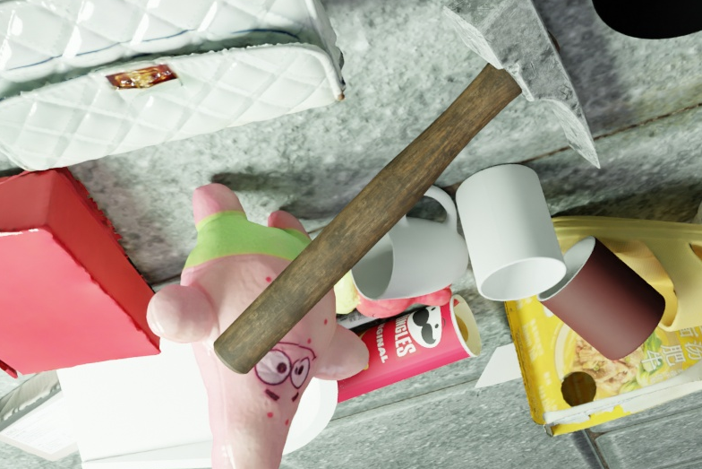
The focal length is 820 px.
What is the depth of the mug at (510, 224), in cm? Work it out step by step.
Edges: (492, 166), (525, 298)
Real span ≈ 11.7 cm
Span in pixels = sqrt((525 - 492)^2 + (298 - 166)^2) = 136 px
Distance from the camera = focal length * real span / span in pixels = 820 * 11.7 / 136 = 70.5 cm
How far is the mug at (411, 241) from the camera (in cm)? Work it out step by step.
Edges: (452, 199), (360, 294)
Real span ≈ 11.5 cm
Span in pixels = sqrt((452 - 360)^2 + (294 - 199)^2) = 132 px
Distance from the camera = focal length * real span / span in pixels = 820 * 11.5 / 132 = 71.4 cm
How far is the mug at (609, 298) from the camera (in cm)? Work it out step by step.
Edges: (563, 255), (653, 331)
Real span ≈ 10.4 cm
Span in pixels = sqrt((653 - 563)^2 + (331 - 255)^2) = 118 px
Distance from the camera = focal length * real span / span in pixels = 820 * 10.4 / 118 = 72.3 cm
